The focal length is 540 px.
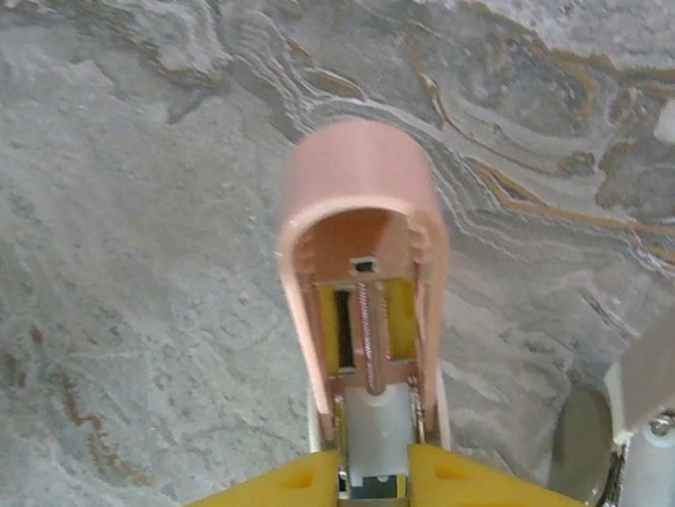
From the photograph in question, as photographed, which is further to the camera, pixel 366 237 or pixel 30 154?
pixel 30 154

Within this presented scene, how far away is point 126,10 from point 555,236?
126 millimetres

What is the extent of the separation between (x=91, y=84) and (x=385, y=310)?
0.106 meters

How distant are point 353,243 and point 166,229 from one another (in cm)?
7.7

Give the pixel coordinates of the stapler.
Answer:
(359, 218)

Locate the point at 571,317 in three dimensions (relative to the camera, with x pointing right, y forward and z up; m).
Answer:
(0.057, 0.126, -0.015)

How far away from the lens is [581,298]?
0.127 m

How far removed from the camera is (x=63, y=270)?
0.136 metres

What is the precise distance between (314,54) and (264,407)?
90 millimetres

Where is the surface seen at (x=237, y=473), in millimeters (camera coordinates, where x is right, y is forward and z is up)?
(-23, 125, -52)

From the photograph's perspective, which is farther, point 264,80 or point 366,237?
point 264,80

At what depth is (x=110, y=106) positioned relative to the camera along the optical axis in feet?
0.467

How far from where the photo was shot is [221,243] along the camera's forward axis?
135 millimetres

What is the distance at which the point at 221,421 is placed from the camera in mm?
127

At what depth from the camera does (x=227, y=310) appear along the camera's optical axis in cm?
13.2

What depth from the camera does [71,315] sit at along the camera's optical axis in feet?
0.439

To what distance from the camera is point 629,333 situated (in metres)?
0.125

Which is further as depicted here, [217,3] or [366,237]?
[217,3]
